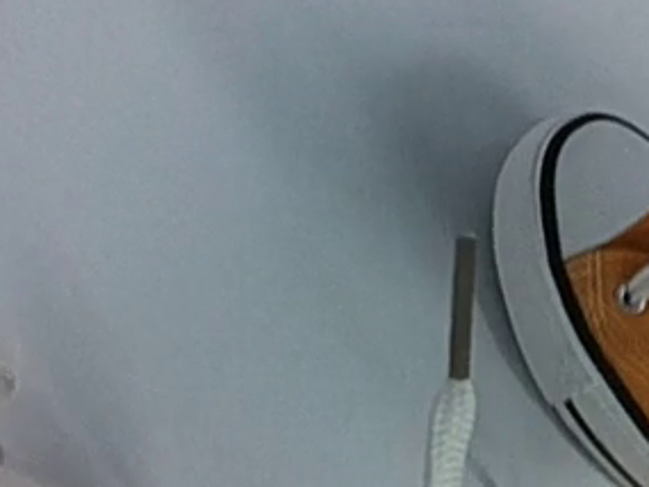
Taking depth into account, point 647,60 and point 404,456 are 21.4 centimeters apart.
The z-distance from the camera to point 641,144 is 24.3 centimeters.
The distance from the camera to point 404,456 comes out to 22.8 centimeters.
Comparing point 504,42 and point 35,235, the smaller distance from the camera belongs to point 35,235.
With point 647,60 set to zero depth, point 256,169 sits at -6.3 centimeters.
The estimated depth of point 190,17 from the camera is 28.2 centimeters.
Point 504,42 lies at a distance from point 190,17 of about 12.8 centimeters.
